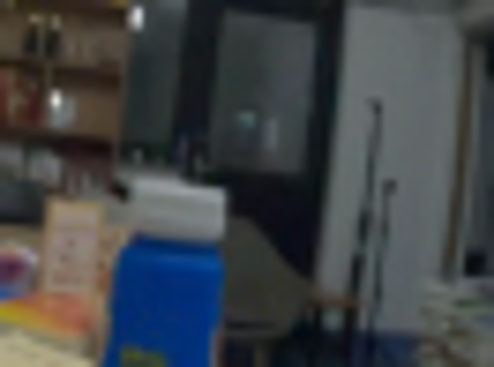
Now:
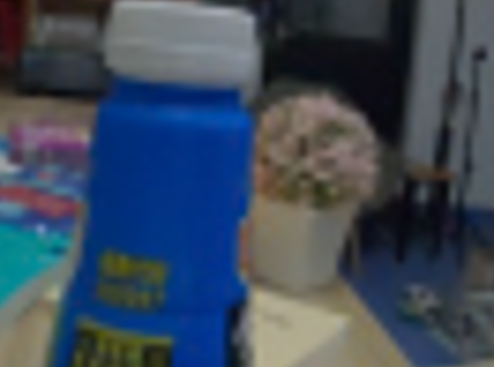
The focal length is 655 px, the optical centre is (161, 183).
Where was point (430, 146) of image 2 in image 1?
[341, 274]
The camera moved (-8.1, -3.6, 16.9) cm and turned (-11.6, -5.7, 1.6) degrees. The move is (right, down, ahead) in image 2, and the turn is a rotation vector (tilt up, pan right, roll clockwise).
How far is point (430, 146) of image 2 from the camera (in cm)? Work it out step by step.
Match in image 1: (341, 274)
Lens distortion: too large to triangulate
Depth: about 389.0 cm
